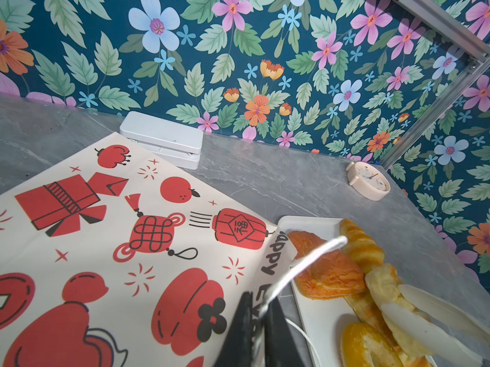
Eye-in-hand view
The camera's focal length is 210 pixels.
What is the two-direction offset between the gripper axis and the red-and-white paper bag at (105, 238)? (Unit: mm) Go 122 mm left and 21 mm down.
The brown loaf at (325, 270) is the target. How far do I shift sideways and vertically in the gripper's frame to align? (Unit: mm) Move the gripper 102 mm right and 162 mm down.
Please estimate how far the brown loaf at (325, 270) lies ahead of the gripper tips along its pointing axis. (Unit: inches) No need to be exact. Roughly 6 in.
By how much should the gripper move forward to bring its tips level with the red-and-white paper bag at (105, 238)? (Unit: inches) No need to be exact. Estimated 3 in.
